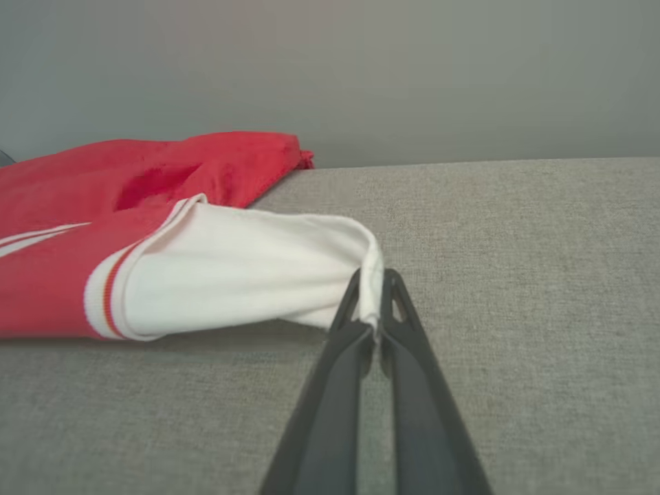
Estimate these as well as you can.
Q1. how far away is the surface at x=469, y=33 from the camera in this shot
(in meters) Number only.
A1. 0.271

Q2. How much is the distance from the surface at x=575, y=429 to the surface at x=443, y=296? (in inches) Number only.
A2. 2.9

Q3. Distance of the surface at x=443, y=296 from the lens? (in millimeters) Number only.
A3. 163

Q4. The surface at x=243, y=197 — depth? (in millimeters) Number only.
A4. 252

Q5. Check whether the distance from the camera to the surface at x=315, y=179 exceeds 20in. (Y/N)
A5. N.

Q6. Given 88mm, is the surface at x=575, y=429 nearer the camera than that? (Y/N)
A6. N.

